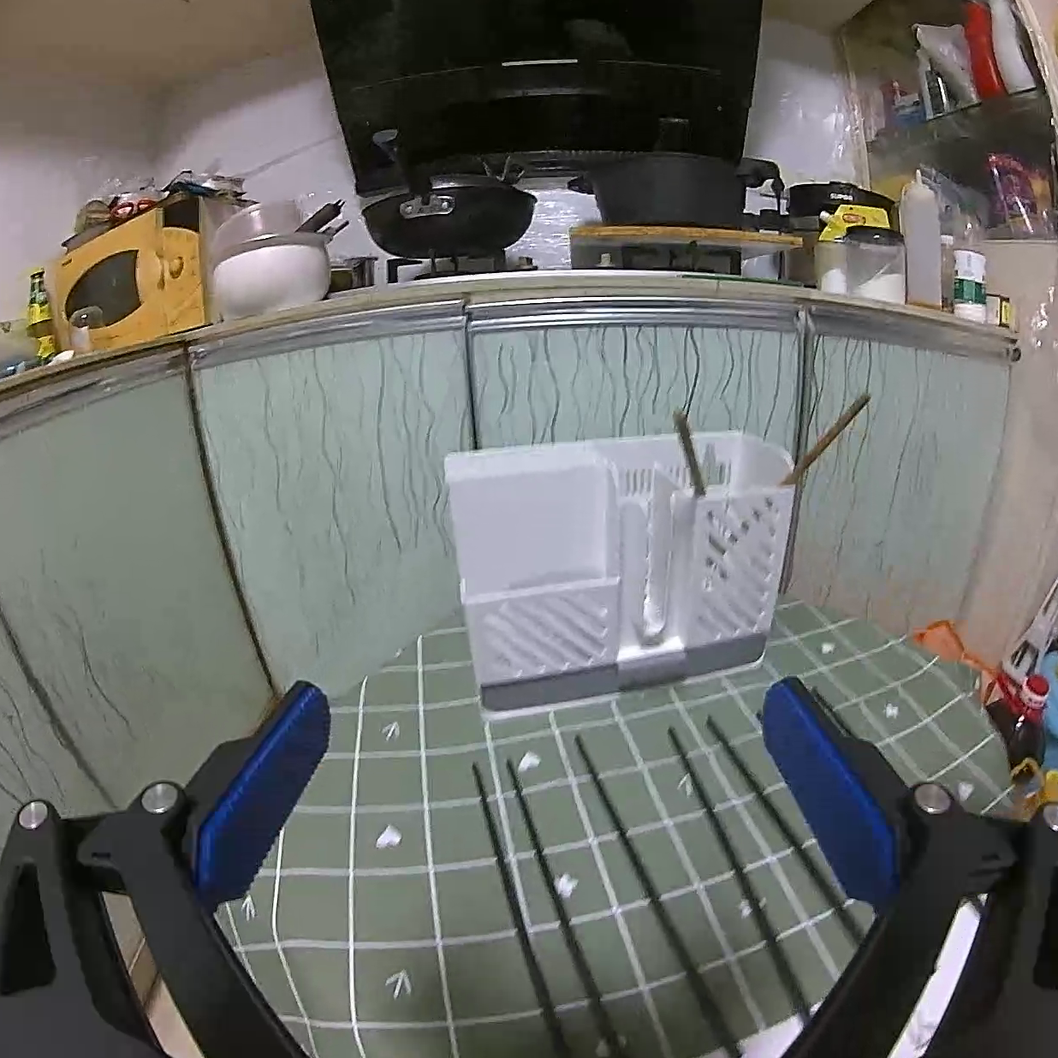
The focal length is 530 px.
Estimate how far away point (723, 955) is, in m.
0.200
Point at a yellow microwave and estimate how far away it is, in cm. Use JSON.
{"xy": [141, 271], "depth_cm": 70.3}
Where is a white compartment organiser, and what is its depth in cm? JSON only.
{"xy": [603, 576], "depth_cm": 35.5}
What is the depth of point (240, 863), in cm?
6.4
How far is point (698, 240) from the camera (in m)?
0.753
